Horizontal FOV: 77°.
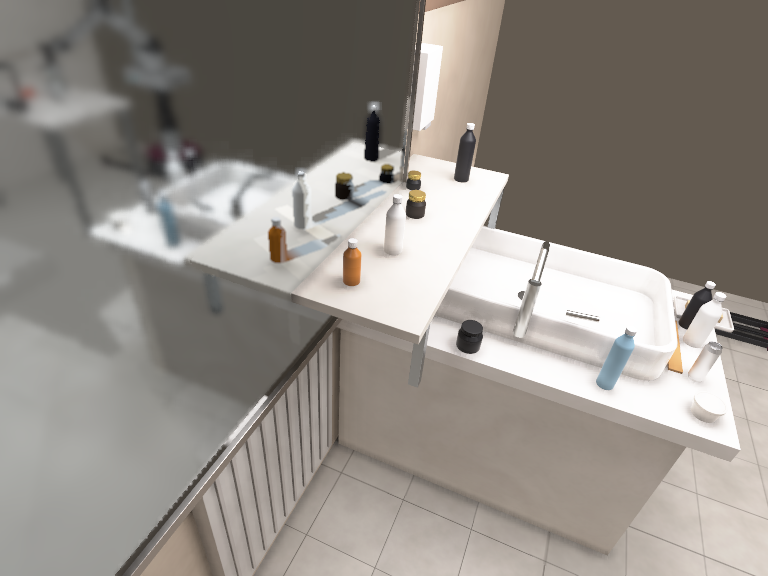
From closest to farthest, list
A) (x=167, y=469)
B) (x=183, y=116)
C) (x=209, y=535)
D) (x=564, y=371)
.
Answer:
1. (x=183, y=116)
2. (x=167, y=469)
3. (x=209, y=535)
4. (x=564, y=371)

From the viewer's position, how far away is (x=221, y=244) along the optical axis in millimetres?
920

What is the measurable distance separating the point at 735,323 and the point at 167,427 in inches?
139.64

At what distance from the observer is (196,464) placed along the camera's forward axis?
3.481ft

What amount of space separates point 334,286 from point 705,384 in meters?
1.274

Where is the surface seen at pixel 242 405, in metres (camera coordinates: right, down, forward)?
(-0.346, 0.287, 1.179)

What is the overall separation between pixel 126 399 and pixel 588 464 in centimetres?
153.1

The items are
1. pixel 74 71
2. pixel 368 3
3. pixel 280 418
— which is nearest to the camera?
pixel 74 71

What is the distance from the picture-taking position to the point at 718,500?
216.5cm

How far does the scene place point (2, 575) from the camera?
2.211ft

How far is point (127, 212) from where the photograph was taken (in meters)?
0.695

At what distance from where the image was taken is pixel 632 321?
179.6cm

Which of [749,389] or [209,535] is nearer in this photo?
[209,535]

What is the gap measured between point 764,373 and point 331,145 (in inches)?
118.78

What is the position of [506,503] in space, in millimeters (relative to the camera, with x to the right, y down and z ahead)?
(511, 898, 2010)

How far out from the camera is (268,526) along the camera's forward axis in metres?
1.633

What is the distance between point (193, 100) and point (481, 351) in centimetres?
120.7

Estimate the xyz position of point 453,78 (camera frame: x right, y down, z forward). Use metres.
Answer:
(0.344, -1.038, 2.388)

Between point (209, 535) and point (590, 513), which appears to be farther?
point (590, 513)

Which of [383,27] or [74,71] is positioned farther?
[383,27]

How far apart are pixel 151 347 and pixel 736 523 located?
247.2 centimetres

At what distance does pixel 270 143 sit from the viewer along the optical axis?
3.196 ft

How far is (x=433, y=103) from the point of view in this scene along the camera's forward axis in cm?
188.6
